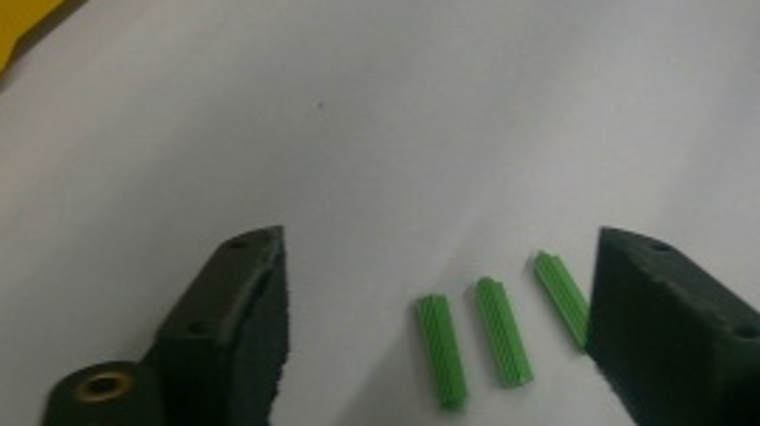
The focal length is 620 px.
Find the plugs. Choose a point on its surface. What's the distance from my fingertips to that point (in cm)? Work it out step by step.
Where the fingertips would meet: pixel (439, 275), depth ≈ 11.4 cm
Plugs: pixel (501, 328), depth ≈ 14.4 cm
Ahead = object depth − fingertip depth = 14.4 − 11.4 = 3.0 cm
Right of the fingertips ≈ 1.7 cm
Down from the fingertips ≈ 1.5 cm
Straight-line distance = √(ahead² + right² + down²) = √(3.0² + 1.7² + 1.5²) = 3.8 cm
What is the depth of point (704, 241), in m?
0.160
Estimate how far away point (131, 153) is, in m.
0.158
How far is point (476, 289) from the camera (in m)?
0.151
